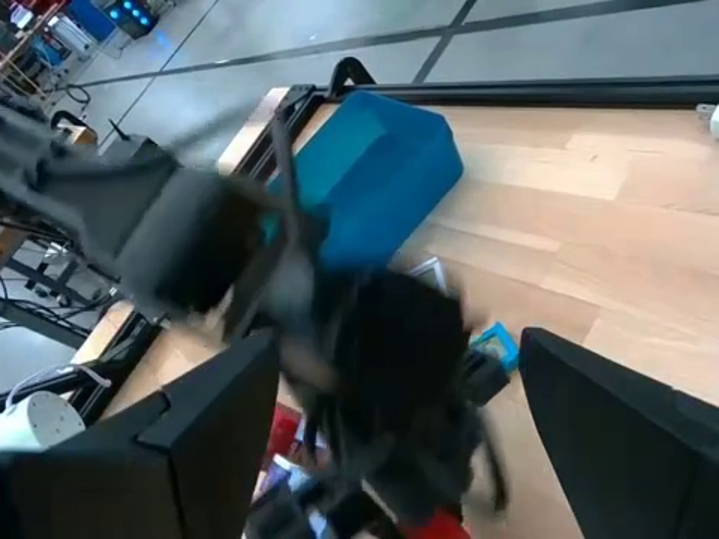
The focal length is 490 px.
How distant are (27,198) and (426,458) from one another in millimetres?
240

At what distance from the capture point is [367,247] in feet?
1.620

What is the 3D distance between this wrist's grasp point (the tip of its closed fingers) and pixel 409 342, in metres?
0.088

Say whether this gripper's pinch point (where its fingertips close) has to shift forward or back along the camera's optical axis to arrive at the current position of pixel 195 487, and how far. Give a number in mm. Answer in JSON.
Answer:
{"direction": "back", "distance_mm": 44}

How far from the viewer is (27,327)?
1746 millimetres

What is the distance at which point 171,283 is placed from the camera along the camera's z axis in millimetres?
209

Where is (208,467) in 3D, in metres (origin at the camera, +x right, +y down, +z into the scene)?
(-0.021, 0.028, 0.069)

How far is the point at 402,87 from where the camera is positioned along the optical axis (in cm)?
64.8

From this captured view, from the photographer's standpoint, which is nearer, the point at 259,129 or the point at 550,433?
the point at 550,433

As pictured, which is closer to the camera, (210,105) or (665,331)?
(665,331)

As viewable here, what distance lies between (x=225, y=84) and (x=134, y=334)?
3211 millimetres

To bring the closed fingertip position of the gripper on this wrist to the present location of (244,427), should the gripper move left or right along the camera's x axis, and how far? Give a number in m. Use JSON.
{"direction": "left", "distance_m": 0.030}

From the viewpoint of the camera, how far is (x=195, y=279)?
0.214m

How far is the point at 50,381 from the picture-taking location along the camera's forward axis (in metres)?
0.619

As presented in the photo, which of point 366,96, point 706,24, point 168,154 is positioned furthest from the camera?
point 706,24

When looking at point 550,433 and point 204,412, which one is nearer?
point 204,412

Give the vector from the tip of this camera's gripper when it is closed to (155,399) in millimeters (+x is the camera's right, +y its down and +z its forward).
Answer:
(-41, 1, -37)

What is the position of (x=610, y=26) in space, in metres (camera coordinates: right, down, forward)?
(0.885, -0.858, 1.694)

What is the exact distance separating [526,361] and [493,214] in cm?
38.2

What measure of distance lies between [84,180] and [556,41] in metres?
1.981

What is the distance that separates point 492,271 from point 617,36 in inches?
64.82

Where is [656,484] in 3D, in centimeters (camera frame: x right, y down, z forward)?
(4.0, 2.9, 6.5)

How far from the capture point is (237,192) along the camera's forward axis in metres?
0.221

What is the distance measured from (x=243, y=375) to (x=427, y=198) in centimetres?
44.2

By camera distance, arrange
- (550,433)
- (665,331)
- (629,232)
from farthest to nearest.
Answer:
1. (629,232)
2. (665,331)
3. (550,433)

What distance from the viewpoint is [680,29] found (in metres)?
1.519

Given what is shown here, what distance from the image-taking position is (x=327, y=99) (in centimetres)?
75.3
